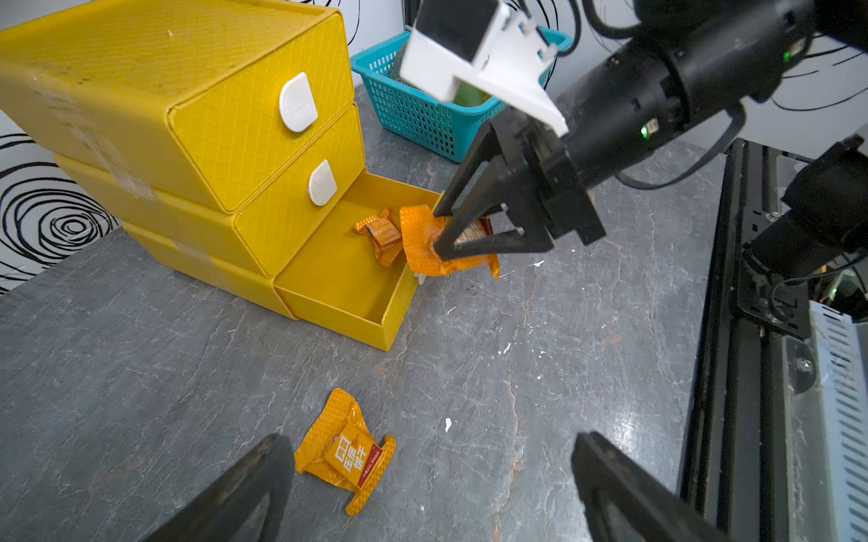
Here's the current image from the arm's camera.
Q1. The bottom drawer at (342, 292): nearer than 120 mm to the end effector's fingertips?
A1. No

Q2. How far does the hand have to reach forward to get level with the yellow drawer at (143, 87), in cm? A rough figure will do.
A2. Roughly 15 cm

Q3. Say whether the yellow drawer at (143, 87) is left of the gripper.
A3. Yes

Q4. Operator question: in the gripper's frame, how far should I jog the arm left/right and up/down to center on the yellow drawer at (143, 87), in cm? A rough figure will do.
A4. 18 cm left / 10 cm up

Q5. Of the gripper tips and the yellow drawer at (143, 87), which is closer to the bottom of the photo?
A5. The gripper tips

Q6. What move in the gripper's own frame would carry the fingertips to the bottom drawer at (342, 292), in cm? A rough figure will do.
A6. 11 cm left / 10 cm down / 25 cm forward

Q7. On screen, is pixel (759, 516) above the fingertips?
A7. No

